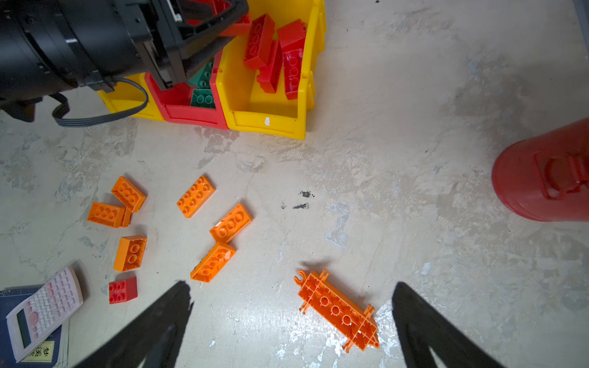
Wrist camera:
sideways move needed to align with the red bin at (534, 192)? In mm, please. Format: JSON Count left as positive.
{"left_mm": -240}
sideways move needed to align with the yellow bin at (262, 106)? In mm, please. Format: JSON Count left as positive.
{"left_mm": 42}
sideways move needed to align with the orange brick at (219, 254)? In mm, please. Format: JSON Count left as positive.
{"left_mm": 103}
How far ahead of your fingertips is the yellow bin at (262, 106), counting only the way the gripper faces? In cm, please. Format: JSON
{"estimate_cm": 29.0}
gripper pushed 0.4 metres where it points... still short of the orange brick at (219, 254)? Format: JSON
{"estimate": false}
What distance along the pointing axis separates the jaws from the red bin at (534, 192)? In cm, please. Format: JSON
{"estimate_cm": 11.2}
